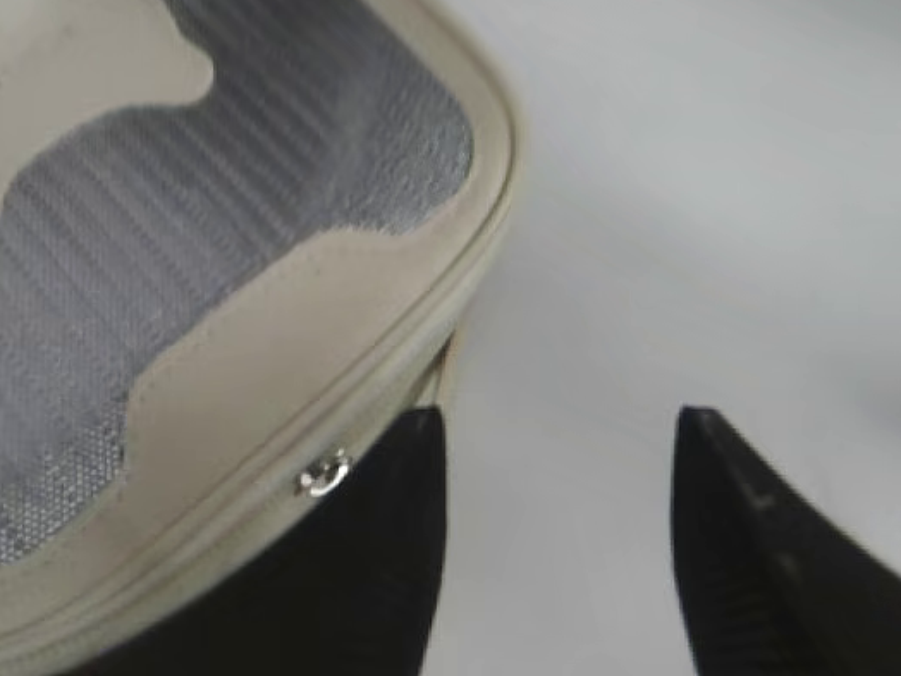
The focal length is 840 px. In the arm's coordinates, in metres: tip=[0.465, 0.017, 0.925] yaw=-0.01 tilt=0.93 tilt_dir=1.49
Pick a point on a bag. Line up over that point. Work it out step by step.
Bag: at (255, 150)
Going straight down, the gripper lands at: (498, 644)
Offset right in the image ~ -0.067 m
Offset up in the image ~ 0.091 m
Image right, in the arm's axes = (cos(yaw), sin(yaw)) = (cos(-0.01), sin(-0.01)) = (1.000, -0.010)
Image up, in the arm's axes = (-sin(yaw), cos(yaw)) = (0.010, 1.000)
Move = offset right * image right + offset up * image up = -0.067 * (1.000, -0.010) + 0.091 * (0.010, 1.000) = (-0.066, 0.092) m
New position = tip + move = (0.465, 0.017) + (-0.066, 0.092) = (0.399, 0.109) m
Length of the move = sqrt((-0.066)**2 + 0.092**2) = 0.113 m
Lined up before the move (within 0.02 m)? 0.113 >= 0.02, so no
